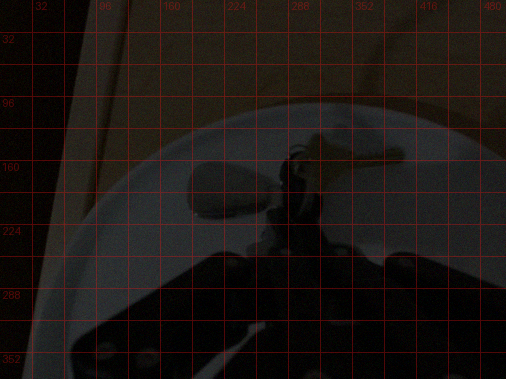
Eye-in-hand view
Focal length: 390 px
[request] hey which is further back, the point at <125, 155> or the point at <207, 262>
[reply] The point at <125, 155>.
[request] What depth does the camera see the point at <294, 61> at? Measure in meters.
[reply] Approximately 0.188 m.
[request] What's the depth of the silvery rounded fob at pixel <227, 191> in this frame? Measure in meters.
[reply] Approximately 0.178 m.
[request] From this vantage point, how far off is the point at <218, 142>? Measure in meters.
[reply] Approximately 0.173 m.
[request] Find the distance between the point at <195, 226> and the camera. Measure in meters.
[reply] Approximately 0.182 m.
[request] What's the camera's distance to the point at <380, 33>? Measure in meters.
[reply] Approximately 0.189 m.
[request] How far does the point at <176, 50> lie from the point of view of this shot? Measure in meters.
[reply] Approximately 0.187 m.
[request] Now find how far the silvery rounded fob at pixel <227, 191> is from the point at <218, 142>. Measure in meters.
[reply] Approximately 0.023 m.
